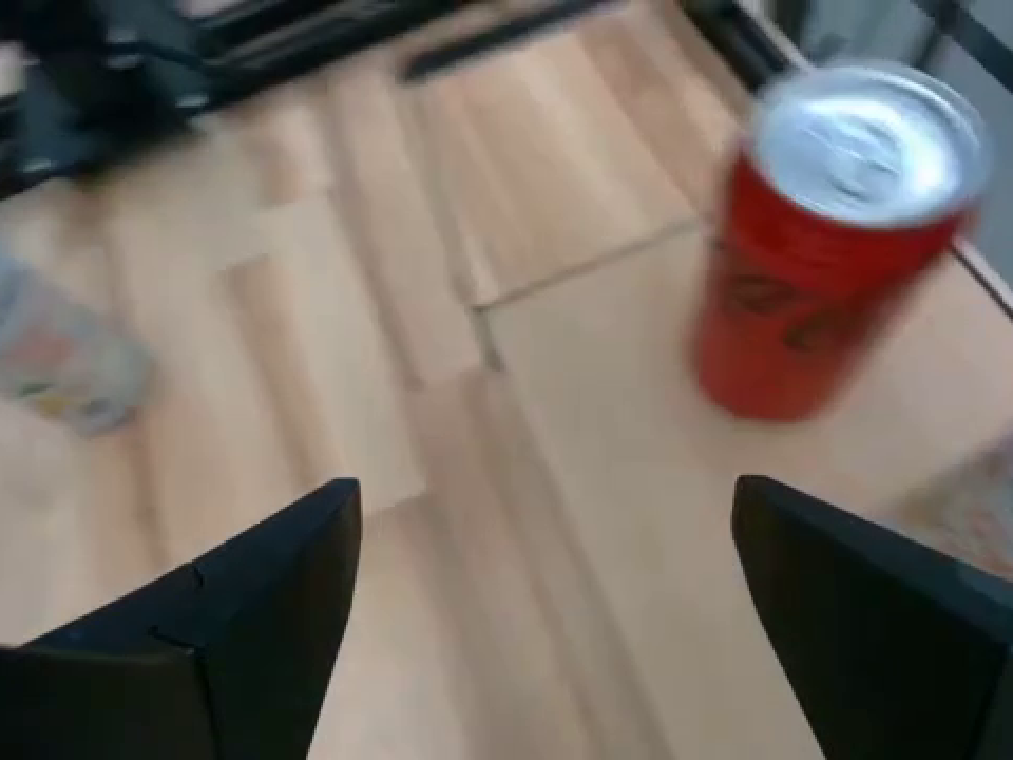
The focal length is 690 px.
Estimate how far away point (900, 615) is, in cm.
6.9
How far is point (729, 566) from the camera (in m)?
0.255
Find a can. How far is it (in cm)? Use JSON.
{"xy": [855, 178], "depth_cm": 17.3}
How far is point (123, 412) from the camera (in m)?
0.365
